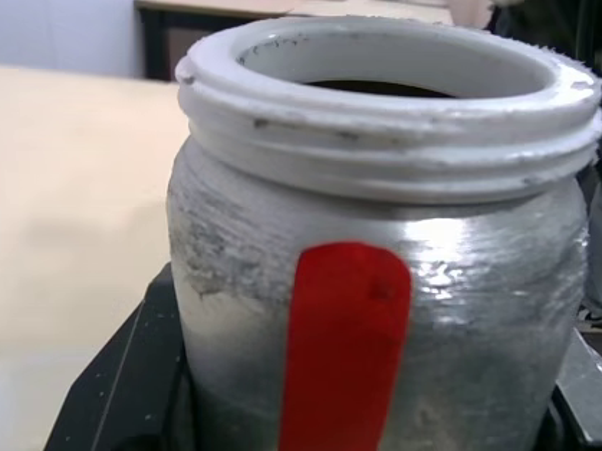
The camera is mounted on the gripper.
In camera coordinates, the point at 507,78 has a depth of 2.6 in.
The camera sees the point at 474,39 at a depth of 2.7 in.
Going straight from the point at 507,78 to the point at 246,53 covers 1.2 in.
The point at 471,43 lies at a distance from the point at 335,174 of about 1.1 in.
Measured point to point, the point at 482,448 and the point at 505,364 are 0.4 in apart.
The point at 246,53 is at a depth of 2.5 in.
